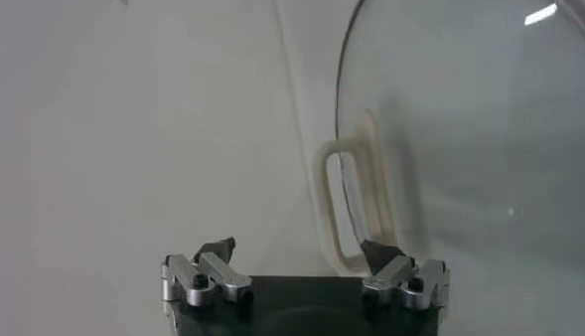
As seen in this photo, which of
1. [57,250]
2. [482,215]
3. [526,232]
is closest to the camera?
[526,232]

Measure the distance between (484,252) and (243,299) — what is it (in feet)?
0.446

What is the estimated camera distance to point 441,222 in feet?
0.717

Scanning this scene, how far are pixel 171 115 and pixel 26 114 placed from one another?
0.222m

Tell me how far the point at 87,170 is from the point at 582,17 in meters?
0.609

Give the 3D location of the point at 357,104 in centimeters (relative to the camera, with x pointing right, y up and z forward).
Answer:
(6.0, 5.8, 30.3)

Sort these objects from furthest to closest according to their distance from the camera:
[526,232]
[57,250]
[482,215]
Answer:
[57,250] > [482,215] > [526,232]

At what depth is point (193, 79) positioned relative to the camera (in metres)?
0.542

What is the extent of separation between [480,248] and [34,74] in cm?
63.0

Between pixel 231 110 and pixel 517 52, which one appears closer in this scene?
pixel 517 52

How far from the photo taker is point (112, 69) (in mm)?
518

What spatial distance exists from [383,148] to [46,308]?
0.626 meters

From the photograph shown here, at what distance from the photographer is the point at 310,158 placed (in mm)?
542

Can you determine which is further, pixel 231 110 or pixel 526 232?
pixel 231 110

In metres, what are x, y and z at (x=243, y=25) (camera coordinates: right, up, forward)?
(-0.082, 0.239, 0.544)

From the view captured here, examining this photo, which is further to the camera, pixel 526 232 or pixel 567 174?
pixel 526 232

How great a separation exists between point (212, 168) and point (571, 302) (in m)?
0.502

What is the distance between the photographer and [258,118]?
0.570m

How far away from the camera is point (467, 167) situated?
0.599ft

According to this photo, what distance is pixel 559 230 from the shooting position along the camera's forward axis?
138 mm

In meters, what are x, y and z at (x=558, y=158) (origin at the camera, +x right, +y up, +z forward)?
(0.107, 0.004, 0.132)

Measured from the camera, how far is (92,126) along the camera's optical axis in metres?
0.524

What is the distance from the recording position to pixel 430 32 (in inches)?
7.31
